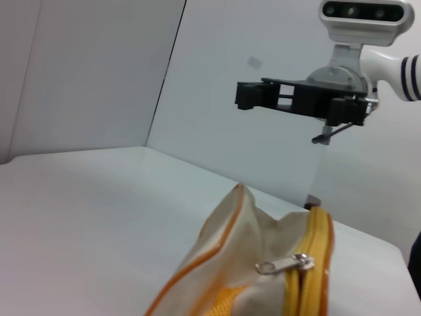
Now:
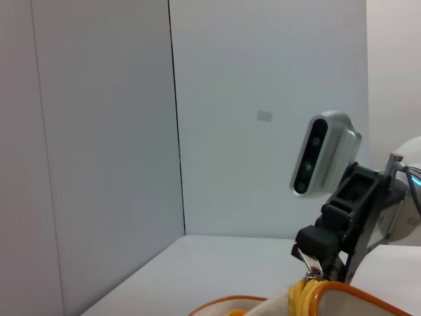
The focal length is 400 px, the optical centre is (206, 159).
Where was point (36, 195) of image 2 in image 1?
[19, 29]
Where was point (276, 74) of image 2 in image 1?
[280, 27]
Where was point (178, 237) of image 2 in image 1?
[137, 145]
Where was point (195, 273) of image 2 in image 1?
[138, 170]
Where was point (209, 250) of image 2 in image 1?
[160, 162]
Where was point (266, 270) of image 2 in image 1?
[201, 190]
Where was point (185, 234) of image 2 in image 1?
[145, 145]
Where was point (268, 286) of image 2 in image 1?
[197, 198]
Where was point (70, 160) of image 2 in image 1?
[61, 16]
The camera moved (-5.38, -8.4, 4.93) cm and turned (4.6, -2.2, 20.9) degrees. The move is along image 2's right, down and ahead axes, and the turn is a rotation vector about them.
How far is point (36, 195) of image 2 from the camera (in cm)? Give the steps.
Same point in image 1: (19, 29)
Lens distortion: small
Without the rotation = (19, 29) rotated by (-4.6, 2.2, -20.9) degrees = (13, 134)
Shift in y = 134 - 195 = -61 px
Pixels from centre = 134 - 159 = -25 px
Depth = (focal length × move down - pixels from centre × move ahead) / shift = (400 × (-8.4) - (-25) × 4.93) / (-61) = (-3360 - (-123.25)) / (-61) = -3236.75 / (-61) = 53.1 cm
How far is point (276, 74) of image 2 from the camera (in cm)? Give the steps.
Same point in image 1: (280, 27)
Lens distortion: small
Without the rotation = (280, 27) rotated by (-4.6, 2.2, -20.9) degrees = (248, 41)
Shift in y = 41 - 74 = -33 px
Pixels from centre = 41 - 159 = -118 px
Depth = (focal length × move down - pixels from centre × move ahead) / shift = (400 × (-8.4) - (-118) × 4.93) / (-33) = (-3360 - (-581.74)) / (-33) = -2778.26 / (-33) = 84.2 cm
